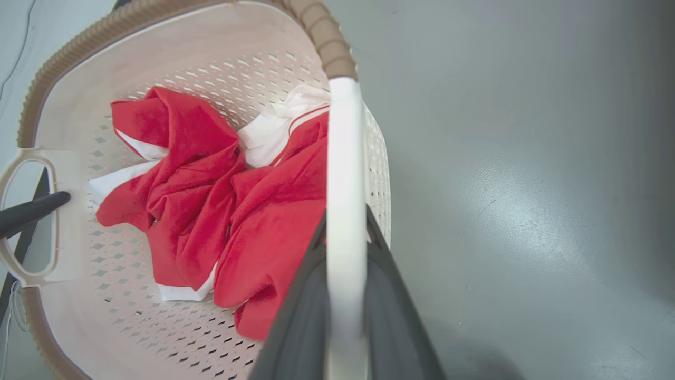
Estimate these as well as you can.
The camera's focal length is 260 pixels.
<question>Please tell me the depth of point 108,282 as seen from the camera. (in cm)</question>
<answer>24.1 cm.</answer>
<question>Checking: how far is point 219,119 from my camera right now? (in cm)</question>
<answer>23.3 cm.</answer>
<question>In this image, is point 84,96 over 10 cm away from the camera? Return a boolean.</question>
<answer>True</answer>
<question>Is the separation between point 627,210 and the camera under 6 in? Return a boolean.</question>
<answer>False</answer>
